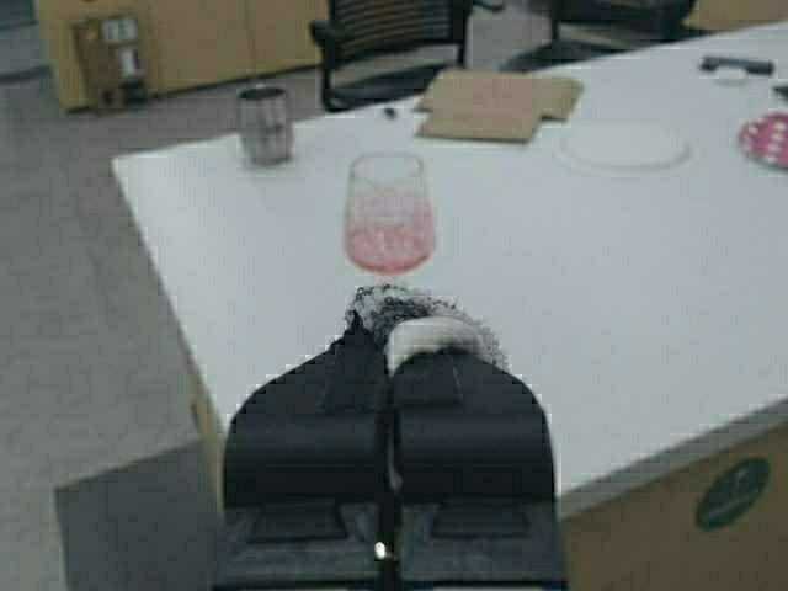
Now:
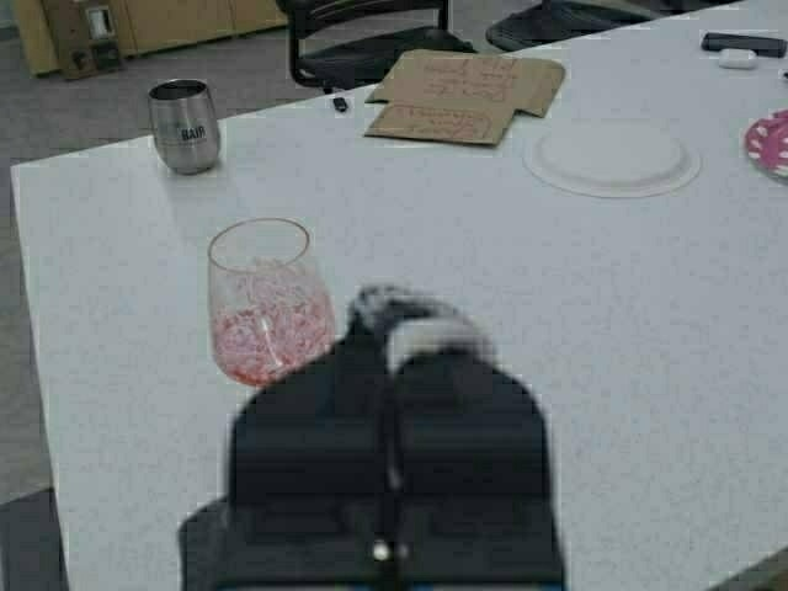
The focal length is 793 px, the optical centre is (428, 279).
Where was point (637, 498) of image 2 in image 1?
[662, 378]
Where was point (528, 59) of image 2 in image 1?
[549, 77]
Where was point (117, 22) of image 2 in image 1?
[146, 61]
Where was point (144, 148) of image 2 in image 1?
[225, 146]
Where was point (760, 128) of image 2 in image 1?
[751, 128]
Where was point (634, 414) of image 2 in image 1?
[656, 325]
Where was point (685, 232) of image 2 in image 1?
[690, 203]
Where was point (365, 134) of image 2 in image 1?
[414, 135]
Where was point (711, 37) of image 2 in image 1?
[710, 57]
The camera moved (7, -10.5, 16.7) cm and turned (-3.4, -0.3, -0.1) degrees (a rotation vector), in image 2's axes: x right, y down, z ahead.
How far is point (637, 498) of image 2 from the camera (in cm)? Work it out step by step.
Same point in image 1: (662, 378)
Lens distortion: small
Corrected for the turn = (662, 378) rotated by (3.4, 0.3, 0.1) degrees = (665, 331)
Disparity in y = 331 - 498 = -167 px
Pixels from centre = 331 - 279 = 52 px
Depth = (focal length * move down - pixels from centre * move ahead) / disparity = (793 * (-10.5) - 52 * 16.7) / (-167) = (-8326.5 - 868.4) / (-167) = -9194.9 / (-167) = 55.1 cm
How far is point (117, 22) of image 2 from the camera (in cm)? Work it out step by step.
Same point in image 1: (146, 61)
Lens distortion: small
Corrected for the turn = (146, 61) rotated by (3.4, 0.3, 0.1) degrees = (146, 9)
Disparity in x = 146 - 117 = 29 px
Pixels from centre = 146 - 428 = -282 px
Depth = (focal length * move right - pixels from centre * move ahead) / disparity = (793 * 7 - (-282) * 16.7) / 29 = (5551 - (-4709.4)) / 29 = 10260.4 / 29 = 353.8 cm
